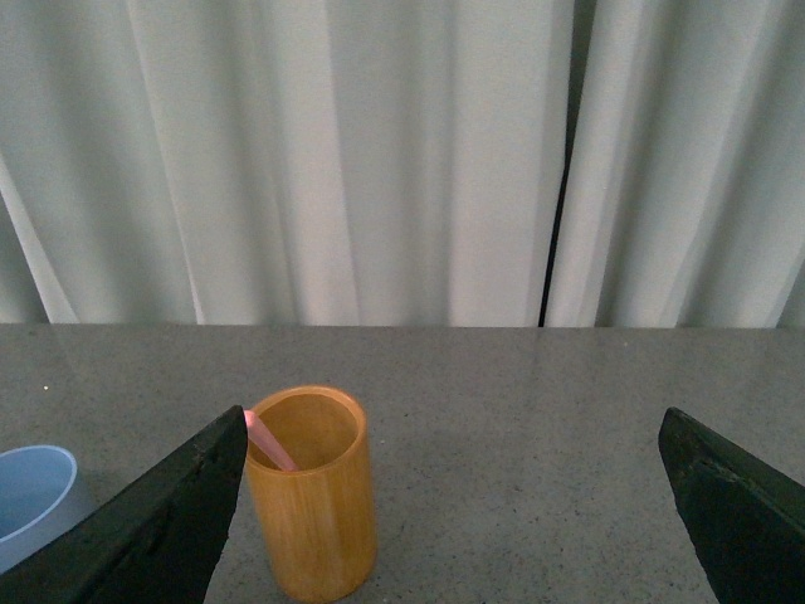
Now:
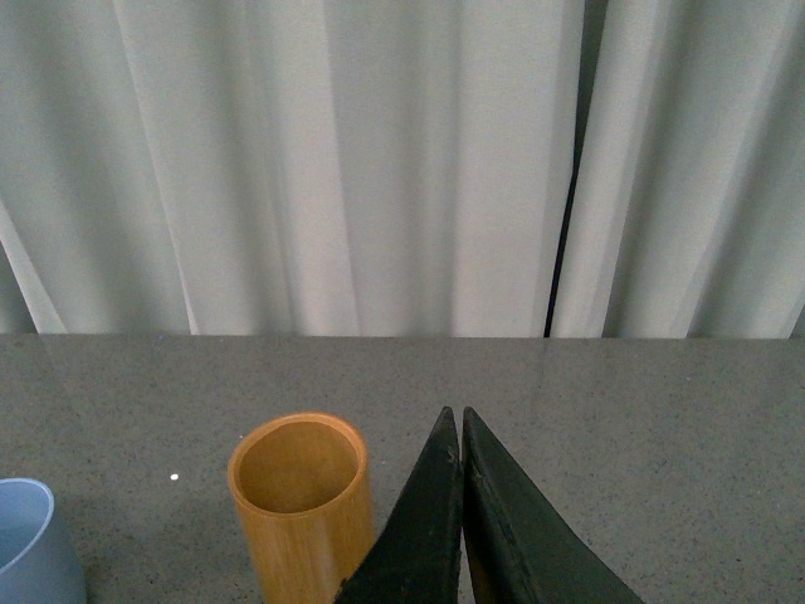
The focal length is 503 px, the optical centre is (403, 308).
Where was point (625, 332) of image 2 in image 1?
[616, 322]
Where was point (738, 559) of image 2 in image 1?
hidden
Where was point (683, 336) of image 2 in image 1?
[672, 326]
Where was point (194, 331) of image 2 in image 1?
[200, 321]
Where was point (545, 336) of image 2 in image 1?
[539, 325]
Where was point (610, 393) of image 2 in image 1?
[600, 378]
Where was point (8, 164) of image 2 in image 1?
[24, 158]
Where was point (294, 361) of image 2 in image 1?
[297, 349]
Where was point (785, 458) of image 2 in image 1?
[765, 438]
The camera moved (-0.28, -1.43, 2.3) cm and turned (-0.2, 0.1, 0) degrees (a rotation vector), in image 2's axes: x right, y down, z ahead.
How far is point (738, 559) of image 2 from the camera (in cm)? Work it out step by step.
Same point in image 1: hidden, so can't triangulate
Depth ≈ 36.3 cm
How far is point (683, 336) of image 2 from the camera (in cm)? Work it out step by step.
Same point in image 1: (672, 326)
Lens distortion: small
Corrected for the turn = (672, 326) rotated by (0.2, -0.1, 0) degrees = (671, 324)
Shift in x = 671 - 683 = -12 px
Pixels from centre = 671 - 403 = 268 px
Depth = (focal length · move right - pixels from centre · move ahead) / shift = (503 · (-0.28) - 268 · 2.3) / (-12) = (-140.84 - 616.4) / (-12) = -757.24 / (-12) = 63.1 cm
